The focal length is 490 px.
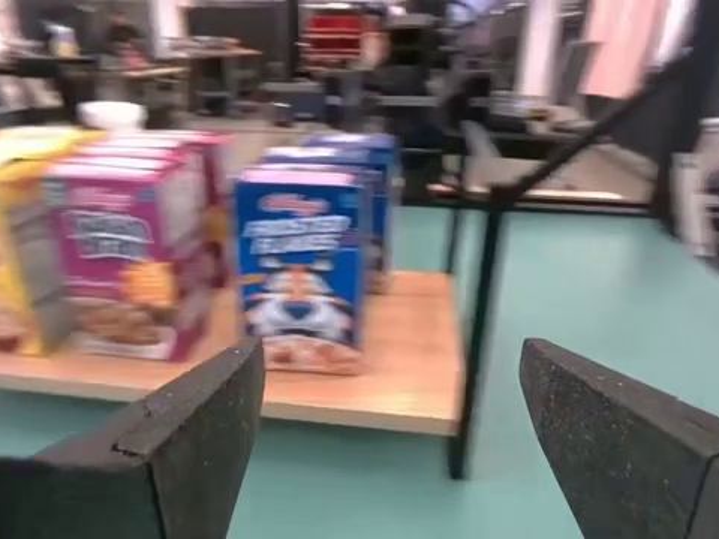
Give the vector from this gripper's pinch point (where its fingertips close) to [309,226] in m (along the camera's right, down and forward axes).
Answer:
(-0.036, -0.044, 0.159)

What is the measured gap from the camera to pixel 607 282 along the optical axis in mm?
539

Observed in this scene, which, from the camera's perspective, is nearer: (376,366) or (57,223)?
(57,223)

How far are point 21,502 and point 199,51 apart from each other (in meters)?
4.623

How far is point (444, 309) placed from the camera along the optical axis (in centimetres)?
39.5

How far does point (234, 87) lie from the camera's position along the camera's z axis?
427.4 centimetres

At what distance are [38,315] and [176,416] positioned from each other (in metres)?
0.302

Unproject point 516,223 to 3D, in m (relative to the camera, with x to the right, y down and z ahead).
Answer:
(0.224, -0.066, 0.699)

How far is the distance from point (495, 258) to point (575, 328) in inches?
10.59

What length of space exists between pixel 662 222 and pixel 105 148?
71.7 centimetres

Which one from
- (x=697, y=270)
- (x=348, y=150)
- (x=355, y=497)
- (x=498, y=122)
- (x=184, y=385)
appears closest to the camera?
(x=184, y=385)

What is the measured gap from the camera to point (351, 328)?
0.296 meters

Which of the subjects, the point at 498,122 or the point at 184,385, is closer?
the point at 184,385

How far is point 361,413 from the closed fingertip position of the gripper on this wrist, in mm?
193

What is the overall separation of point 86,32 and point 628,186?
4.182 metres

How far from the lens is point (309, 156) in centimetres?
31.0

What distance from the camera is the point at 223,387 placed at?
0.080 m

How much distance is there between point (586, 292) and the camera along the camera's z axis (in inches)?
20.34

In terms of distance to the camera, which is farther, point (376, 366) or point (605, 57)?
point (605, 57)

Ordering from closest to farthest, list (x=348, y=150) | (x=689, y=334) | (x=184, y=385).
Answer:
(x=184, y=385), (x=348, y=150), (x=689, y=334)

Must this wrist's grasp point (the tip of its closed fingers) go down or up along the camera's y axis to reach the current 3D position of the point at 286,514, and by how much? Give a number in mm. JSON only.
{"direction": "down", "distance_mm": 116}

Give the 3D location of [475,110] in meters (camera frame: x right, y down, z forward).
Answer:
(0.121, -0.167, 0.511)

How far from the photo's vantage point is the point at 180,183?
0.973 feet

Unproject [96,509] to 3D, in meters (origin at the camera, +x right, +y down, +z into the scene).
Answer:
(-0.027, 0.024, 0.048)

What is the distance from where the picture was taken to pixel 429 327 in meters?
0.373

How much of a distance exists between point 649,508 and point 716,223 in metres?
0.760

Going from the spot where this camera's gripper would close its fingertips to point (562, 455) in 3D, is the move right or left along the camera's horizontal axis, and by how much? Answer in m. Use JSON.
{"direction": "right", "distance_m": 0.029}
